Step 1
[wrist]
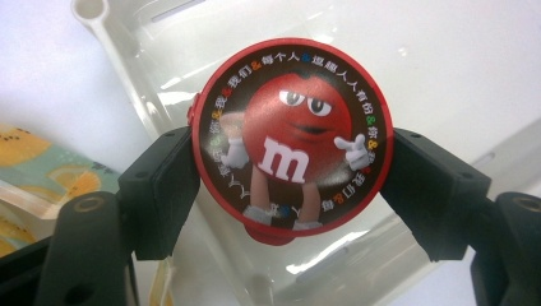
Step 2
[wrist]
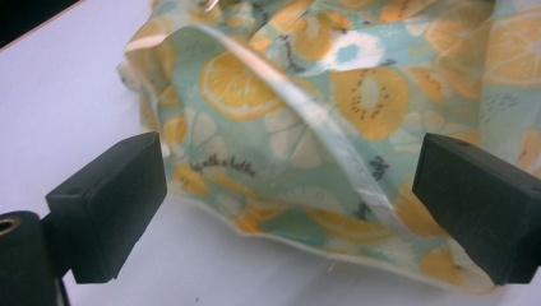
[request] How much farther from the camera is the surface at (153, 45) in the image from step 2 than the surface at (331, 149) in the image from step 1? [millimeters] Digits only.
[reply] 51
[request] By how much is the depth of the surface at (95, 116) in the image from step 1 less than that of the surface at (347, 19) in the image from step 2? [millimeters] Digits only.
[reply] 55
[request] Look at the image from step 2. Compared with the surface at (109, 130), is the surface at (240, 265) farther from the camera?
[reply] no
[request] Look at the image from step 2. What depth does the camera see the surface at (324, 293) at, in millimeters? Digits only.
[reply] 134
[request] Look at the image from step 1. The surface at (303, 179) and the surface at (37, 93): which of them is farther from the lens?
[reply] surface at (37, 93)
